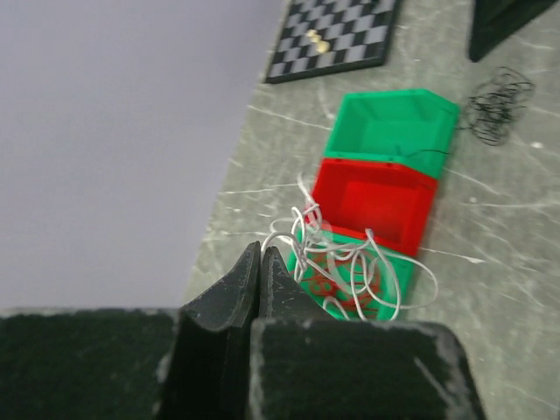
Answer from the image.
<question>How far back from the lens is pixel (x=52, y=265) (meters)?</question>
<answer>about 0.620 meters</answer>
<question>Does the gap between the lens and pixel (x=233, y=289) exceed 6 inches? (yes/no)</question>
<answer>no</answer>
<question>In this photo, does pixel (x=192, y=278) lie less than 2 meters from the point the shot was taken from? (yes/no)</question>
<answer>yes</answer>
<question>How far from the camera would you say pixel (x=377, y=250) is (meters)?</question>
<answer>about 0.477 meters</answer>
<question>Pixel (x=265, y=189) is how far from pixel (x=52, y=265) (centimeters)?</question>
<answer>about 43.5 centimeters</answer>
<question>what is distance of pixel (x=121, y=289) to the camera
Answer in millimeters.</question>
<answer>about 720 millimeters</answer>
